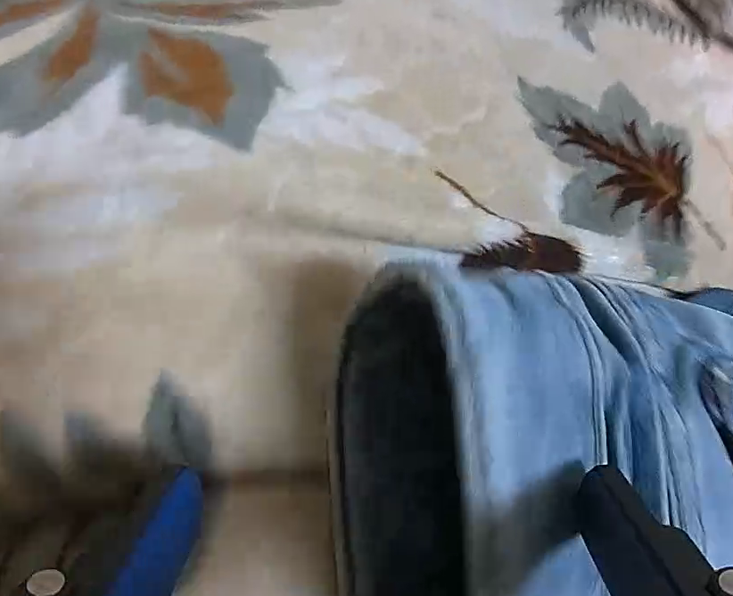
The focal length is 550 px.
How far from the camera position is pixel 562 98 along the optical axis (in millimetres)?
254

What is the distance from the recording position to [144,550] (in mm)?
82

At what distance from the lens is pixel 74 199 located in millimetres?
139

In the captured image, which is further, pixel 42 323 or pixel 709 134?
pixel 709 134

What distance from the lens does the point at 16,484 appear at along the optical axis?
107 millimetres

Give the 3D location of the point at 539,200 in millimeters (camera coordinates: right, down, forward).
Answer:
(71, -41, 215)

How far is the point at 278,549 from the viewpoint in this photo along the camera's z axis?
12.7 centimetres

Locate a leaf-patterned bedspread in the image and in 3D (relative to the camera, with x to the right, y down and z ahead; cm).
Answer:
(120, 247), at (-6.8, -1.4, 14.0)

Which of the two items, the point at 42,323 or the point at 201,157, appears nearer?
the point at 42,323

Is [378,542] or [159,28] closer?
[378,542]

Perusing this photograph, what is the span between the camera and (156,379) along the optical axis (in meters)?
0.13

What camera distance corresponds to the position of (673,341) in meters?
0.14

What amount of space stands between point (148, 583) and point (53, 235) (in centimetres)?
9.7

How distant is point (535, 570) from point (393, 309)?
2.57 inches

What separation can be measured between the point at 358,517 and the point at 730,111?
0.43m

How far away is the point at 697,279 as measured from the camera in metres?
0.25

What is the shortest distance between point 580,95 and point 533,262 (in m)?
0.12

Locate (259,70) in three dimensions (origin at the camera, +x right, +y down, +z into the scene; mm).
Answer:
(-38, -81, 182)
